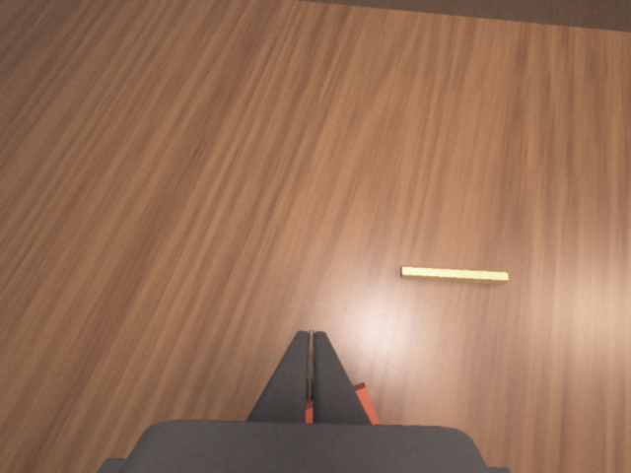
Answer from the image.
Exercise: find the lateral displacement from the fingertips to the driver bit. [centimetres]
9.5cm to the right
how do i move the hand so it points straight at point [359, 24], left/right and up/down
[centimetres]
4.6cm to the right; 22.3cm up
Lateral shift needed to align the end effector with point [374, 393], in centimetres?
3.9cm to the right
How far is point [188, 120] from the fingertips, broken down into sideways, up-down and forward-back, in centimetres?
11.9cm to the left; 12.5cm up; 16.7cm forward
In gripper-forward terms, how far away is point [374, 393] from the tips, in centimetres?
2.3cm
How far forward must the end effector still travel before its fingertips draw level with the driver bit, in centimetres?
5.2cm
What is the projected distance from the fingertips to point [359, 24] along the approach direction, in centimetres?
21.2cm
